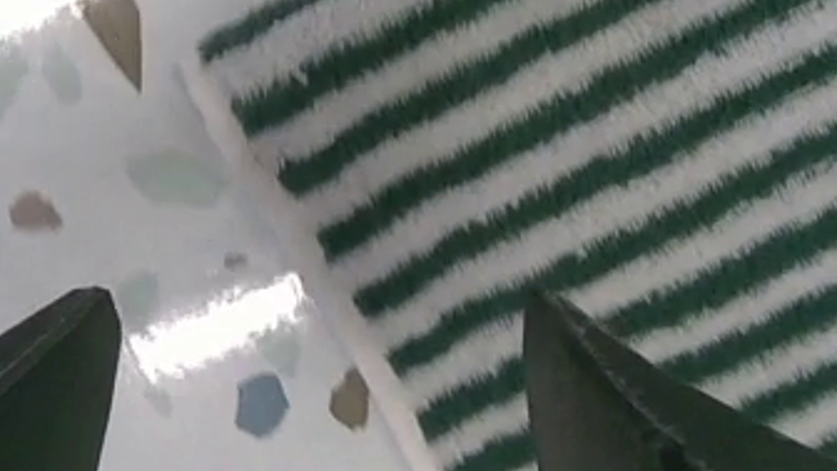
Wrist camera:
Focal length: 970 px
<question>How far past the fingertips, in the pointing direction, is the striped towel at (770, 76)? Tell me briefly.</question>
<answer>6.5 cm along the approach axis.</answer>
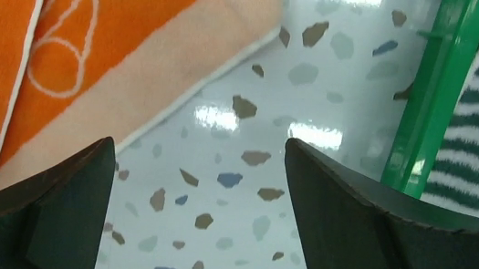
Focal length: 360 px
<question>How far past the fingertips, in the pointing direction, is the striped towel at (455, 187)? Tell me briefly.</question>
<answer>1.9 cm along the approach axis.</answer>
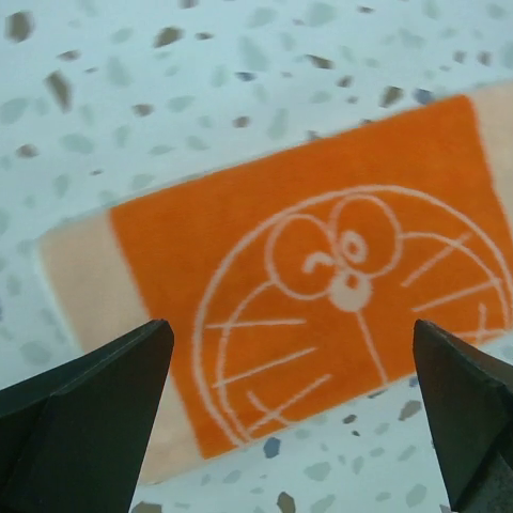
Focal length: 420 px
<question>How far past the fingertips, in the pointing direction, is the towel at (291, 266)? Tell me briefly.</question>
<answer>10.2 cm along the approach axis.</answer>
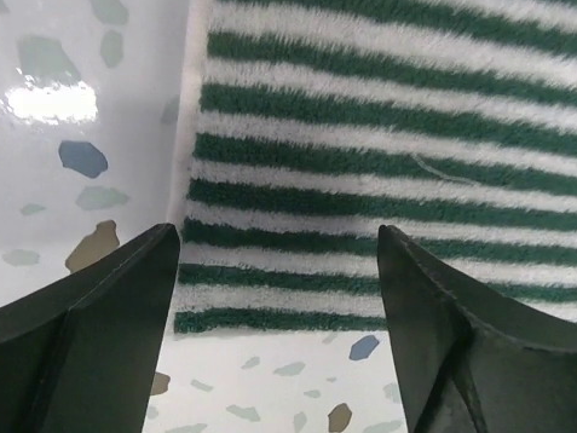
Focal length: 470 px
<question>How far past the fingertips, in the pointing direction, is the striped towel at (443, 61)? Tell me briefly.</question>
<answer>5.3 cm along the approach axis.</answer>
